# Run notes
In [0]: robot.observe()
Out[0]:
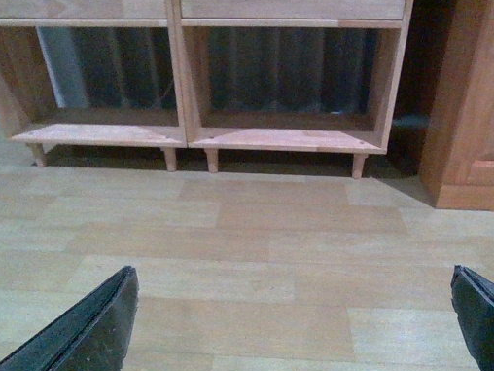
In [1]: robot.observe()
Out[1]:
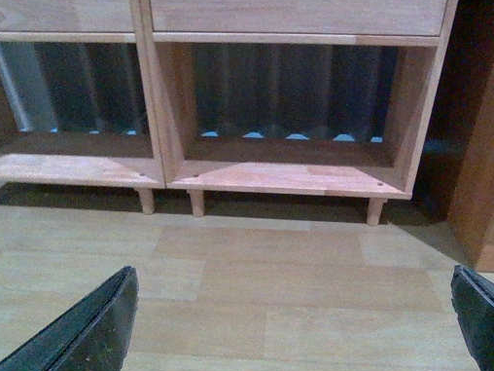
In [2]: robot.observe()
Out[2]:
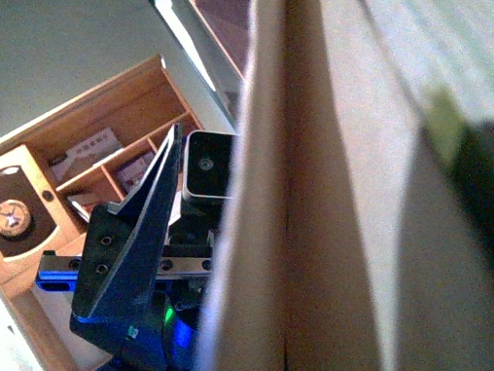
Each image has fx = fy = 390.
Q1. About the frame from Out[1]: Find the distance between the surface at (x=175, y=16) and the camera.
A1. 77.5 centimeters

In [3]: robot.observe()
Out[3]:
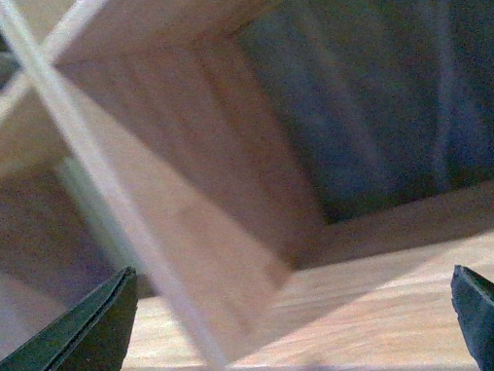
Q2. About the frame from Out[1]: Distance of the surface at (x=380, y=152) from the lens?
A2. 111.8 centimeters

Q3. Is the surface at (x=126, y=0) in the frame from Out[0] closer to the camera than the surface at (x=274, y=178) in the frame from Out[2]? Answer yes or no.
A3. No

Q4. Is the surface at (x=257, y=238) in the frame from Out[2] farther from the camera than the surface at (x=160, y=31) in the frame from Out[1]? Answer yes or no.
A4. No

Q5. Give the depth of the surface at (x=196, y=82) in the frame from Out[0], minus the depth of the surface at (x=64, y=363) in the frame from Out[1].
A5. 111.2 centimeters

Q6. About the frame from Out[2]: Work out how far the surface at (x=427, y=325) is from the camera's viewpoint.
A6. 9.2 centimeters

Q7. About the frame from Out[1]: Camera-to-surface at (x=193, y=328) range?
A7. 75.9 centimeters

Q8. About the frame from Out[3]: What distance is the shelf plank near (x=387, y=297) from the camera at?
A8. 39.2 centimeters

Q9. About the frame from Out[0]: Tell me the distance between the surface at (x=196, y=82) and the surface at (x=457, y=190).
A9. 81.2 centimeters

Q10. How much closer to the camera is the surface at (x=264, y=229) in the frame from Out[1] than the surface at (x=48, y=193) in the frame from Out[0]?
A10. 17.1 centimeters

